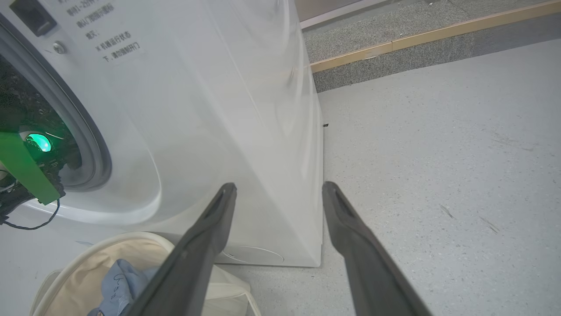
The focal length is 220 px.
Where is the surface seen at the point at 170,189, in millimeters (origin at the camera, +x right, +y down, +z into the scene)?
(-122, 37, 245)

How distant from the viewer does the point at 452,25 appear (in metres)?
0.64

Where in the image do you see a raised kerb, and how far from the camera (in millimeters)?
(438,32), 652 millimeters

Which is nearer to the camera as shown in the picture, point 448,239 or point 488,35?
point 448,239

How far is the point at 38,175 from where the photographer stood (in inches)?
8.95

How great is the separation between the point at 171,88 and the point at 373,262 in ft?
0.48

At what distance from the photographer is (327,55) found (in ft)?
2.54

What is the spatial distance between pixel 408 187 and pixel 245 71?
46.7cm

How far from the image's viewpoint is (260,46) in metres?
0.23

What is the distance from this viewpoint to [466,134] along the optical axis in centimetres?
52.7

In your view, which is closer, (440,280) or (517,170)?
(440,280)

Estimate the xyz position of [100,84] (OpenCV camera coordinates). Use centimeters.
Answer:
(-14.2, -5.8, 16.9)

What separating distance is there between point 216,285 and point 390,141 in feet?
1.75

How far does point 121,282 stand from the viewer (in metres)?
0.34

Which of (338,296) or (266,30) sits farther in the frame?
(338,296)

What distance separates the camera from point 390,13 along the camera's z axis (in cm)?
82.3

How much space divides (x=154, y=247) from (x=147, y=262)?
0.198 ft

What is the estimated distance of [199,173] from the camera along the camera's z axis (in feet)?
0.70
